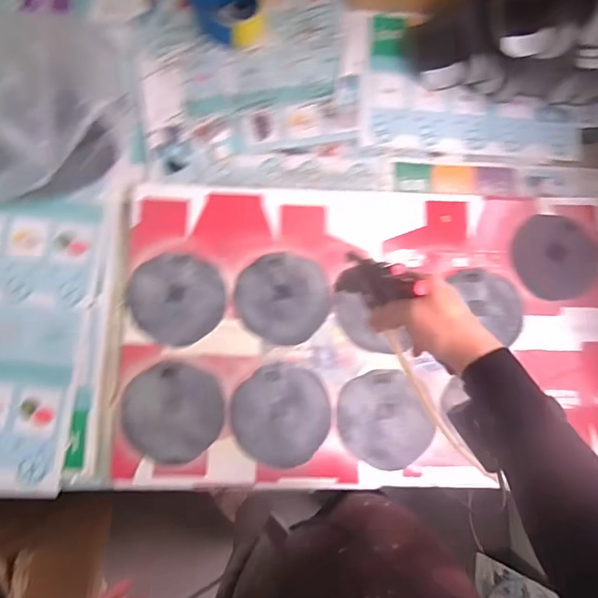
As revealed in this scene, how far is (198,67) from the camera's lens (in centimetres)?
84.2

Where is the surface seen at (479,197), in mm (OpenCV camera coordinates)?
(305, -172, 805)

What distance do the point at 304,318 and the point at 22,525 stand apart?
0.61 m

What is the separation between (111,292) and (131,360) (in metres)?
0.11

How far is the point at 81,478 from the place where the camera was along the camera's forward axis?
2.293ft

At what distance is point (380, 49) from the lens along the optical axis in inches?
34.12

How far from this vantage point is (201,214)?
0.77 metres

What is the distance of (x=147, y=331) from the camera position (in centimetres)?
72.4

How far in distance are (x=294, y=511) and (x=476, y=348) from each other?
94.4 cm

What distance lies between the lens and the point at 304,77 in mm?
847

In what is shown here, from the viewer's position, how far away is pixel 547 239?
789 mm

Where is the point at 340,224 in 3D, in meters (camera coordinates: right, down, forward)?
(0.068, -0.121, 0.775)

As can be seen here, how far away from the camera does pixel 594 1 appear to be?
691 millimetres

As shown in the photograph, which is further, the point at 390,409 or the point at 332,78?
the point at 332,78

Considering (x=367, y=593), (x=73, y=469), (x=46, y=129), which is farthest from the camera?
(x=73, y=469)

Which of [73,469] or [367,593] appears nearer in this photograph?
[367,593]

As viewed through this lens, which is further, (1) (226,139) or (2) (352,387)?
(1) (226,139)

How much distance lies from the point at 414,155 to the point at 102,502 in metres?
0.99

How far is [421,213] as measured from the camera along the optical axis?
79.1 cm

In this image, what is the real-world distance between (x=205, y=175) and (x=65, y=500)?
67.7 cm

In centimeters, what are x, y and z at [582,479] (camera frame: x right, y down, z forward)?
(23.6, 15.1, 39.6)

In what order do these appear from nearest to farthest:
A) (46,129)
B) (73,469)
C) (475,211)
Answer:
(46,129) → (73,469) → (475,211)

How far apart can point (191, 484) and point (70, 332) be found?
0.968 feet
